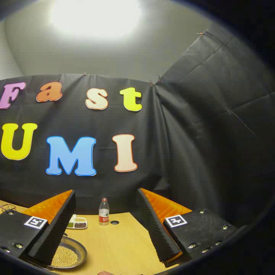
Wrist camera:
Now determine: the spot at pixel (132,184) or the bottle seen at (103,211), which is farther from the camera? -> The farther one is the spot at pixel (132,184).
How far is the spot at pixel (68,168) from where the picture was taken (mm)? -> Maybe 713 millimeters.
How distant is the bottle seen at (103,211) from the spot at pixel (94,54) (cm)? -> Roughly 263.5 centimeters in a straight line.
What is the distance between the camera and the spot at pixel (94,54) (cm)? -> 174.5 centimeters, roughly.
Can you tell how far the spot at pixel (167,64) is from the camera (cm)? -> It's 212.6 centimeters away.
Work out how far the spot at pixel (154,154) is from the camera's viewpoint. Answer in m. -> I'd estimate 0.965 meters.
